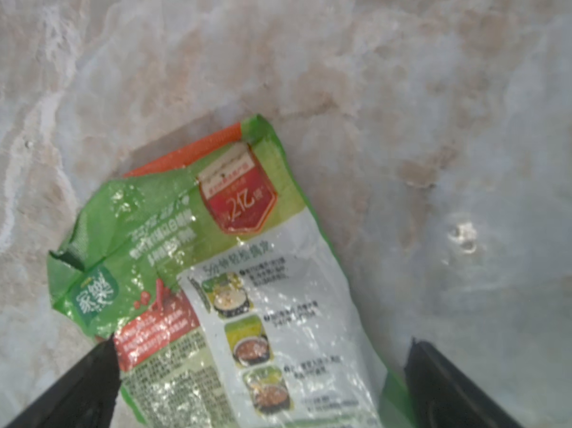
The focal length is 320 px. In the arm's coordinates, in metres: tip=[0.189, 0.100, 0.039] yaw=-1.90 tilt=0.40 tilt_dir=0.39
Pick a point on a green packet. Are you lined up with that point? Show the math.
Green packet: pixel (248, 290)
Going straight down, the gripper lands at: (272, 327)
Gap right in the picture ≈ -0.009 m
Gap up in the picture ≈ 0.012 m
Picture right, in the arm's axes = (cos(yaw), sin(yaw)) = (cos(-1.90), sin(-1.90)) = (-0.323, -0.946)
Picture up, in the arm's axes = (-sin(yaw), cos(yaw)) = (0.946, -0.323)
Move = gap right × picture right + gap up × picture up = -0.009 × (-0.323, -0.946) + 0.012 × (0.946, -0.323) = (0.014, 0.005) m
Target = tip + move = (0.189, 0.100) + (0.014, 0.005) = (0.203, 0.105) m
Length of the move = √(0.014² + 0.005²) = 0.015 m
Lined up (within 0.02 m)? 0.015 < 0.02, so yes
